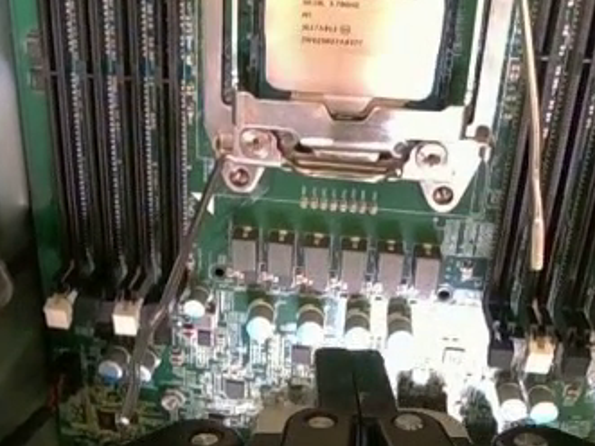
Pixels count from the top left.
Camera-to-cpu range? (in m)
Answer:
0.166
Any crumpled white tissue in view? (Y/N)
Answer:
N
